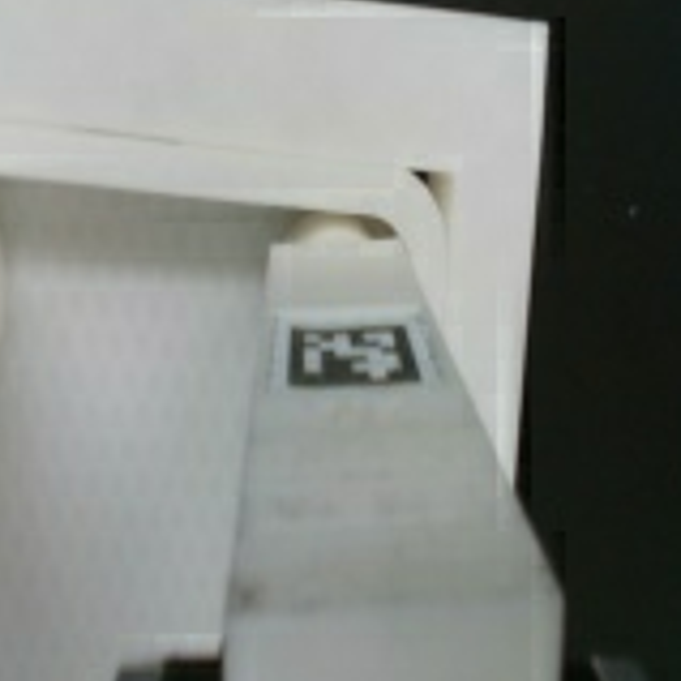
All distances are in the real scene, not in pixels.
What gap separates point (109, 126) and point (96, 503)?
6.9 cm

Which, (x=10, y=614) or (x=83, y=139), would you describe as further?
(x=10, y=614)

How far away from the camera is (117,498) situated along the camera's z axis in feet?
0.633

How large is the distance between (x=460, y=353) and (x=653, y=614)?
95 mm

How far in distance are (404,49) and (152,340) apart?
0.272ft

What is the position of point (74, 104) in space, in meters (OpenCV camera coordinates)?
(-0.060, -0.030, 0.152)

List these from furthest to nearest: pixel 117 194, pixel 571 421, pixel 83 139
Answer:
pixel 571 421 > pixel 117 194 > pixel 83 139

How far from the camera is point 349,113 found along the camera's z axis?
0.158 m

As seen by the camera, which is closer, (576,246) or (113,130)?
(113,130)

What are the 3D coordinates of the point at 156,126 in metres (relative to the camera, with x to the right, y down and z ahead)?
(-0.042, -0.028, 0.154)

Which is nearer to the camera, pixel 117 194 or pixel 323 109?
pixel 323 109

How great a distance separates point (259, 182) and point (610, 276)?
0.349 ft

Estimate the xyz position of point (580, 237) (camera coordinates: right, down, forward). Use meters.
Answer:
(0.069, -0.017, 0.197)

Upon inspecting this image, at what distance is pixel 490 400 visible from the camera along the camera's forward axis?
0.170m

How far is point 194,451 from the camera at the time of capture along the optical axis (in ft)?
0.634

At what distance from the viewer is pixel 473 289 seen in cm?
16.7

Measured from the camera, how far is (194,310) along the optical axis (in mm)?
188

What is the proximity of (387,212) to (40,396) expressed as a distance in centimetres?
10.1

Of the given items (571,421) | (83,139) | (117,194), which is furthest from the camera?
(571,421)

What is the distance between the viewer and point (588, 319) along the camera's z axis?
20.0cm

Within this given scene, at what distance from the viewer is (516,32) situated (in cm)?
16.0

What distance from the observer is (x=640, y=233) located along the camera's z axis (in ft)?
0.650
